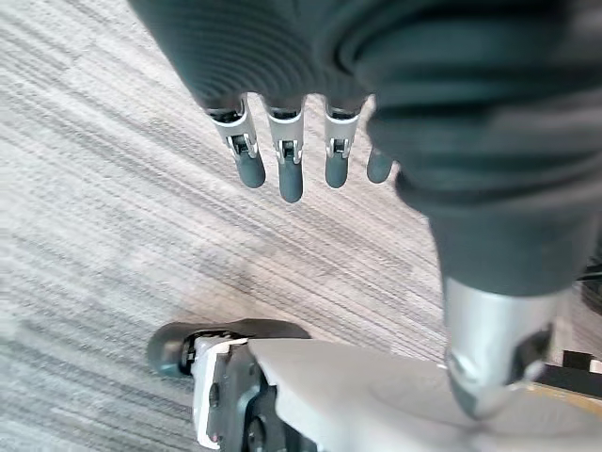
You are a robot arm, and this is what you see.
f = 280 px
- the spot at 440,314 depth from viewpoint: 18.4 in.
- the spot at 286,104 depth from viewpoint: 3.9 in.
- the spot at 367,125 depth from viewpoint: 2.2 in.
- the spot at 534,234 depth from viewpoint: 1.8 in.
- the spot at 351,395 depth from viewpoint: 3.8 in.
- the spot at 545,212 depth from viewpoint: 1.7 in.
